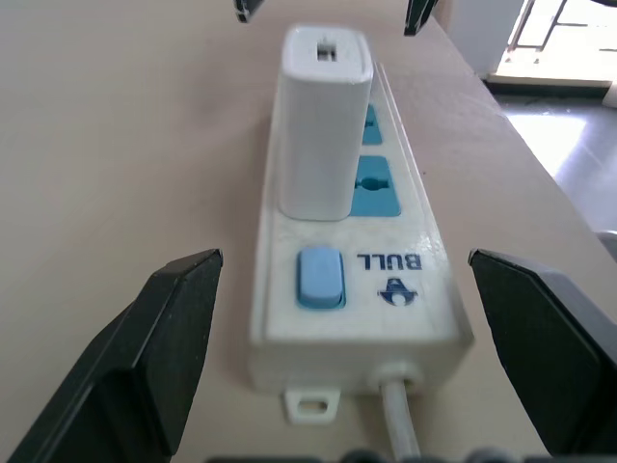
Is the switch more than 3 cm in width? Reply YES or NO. NO
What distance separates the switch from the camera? about 10 cm
